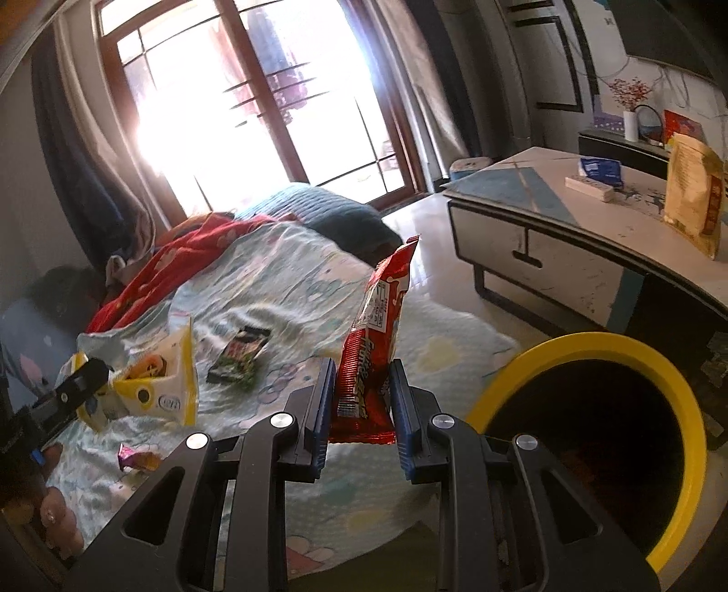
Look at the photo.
The dark green packet at [239, 358] — depth? Answer in a sentence.
Answer: The dark green packet at [239, 358] appears at a camera distance of 26.1 cm.
How far is the red blanket at [182, 259] located from the red wrapper at [376, 337]? Answer in a sentence.
Answer: The distance from the red blanket at [182, 259] to the red wrapper at [376, 337] is 59.2 cm.
How far is the red blanket at [182, 259] beyond the red wrapper at [376, 337] as seen from the camera? Answer in a sentence.
Answer: With the red wrapper at [376, 337] set to zero depth, the red blanket at [182, 259] sits at 41.4 cm.
Calculate the distance from the yellow-rimmed bin at [592, 346] to the point at [218, 160]. Answer in a sentence.
Answer: The yellow-rimmed bin at [592, 346] and the point at [218, 160] sit about 185.7 cm from each other.
Depth check: which is nearer the camera, the point at [556, 448] or the yellow-rimmed bin at [592, 346]? Answer in a sentence.
Answer: Out of the point at [556, 448] and the yellow-rimmed bin at [592, 346], closest to the camera is the yellow-rimmed bin at [592, 346].
Measure how much further back the bench at [592, 237] is relative to the point at [153, 342]. Answer in a sentence.
Answer: The extra depth of the bench at [592, 237] over the point at [153, 342] is 6.3 cm.
What depth would a depth sensor at the camera report for the point at [320, 305]? Answer in a sentence.
Answer: The z-distance from the camera to the point at [320, 305] is 30.9 cm.
